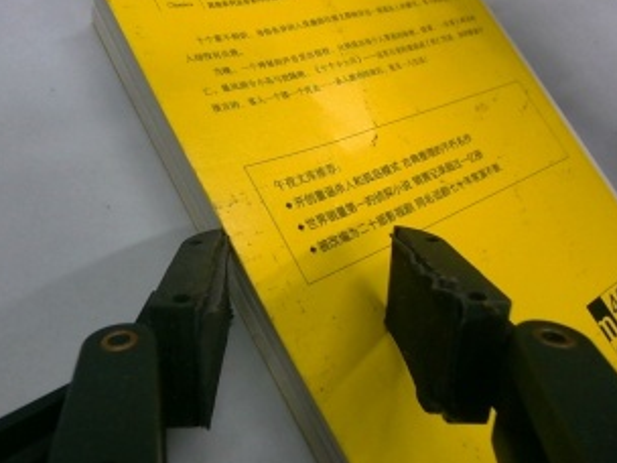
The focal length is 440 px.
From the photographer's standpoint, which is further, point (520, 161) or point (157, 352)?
point (520, 161)

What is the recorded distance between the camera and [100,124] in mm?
118

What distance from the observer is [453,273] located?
78 mm

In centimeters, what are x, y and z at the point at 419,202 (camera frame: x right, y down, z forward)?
(2.9, -0.8, 11.9)

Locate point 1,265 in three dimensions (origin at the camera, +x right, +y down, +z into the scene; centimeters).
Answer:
(-6.8, 0.7, 9.1)

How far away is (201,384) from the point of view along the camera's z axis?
6.7 centimetres

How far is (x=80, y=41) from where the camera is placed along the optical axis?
0.127 meters

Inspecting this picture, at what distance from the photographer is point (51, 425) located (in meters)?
0.058

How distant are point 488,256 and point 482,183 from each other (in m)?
0.025

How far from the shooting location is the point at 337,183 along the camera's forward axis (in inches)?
4.16

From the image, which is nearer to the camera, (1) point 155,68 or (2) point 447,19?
(1) point 155,68

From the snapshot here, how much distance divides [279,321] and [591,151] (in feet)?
0.719

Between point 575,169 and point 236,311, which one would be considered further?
point 575,169

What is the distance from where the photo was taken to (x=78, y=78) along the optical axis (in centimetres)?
12.1

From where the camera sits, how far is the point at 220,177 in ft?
0.306

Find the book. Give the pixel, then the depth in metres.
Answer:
(415, 122), 0.134 metres

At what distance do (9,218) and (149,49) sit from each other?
5.1 cm

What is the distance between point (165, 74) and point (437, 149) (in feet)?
0.262
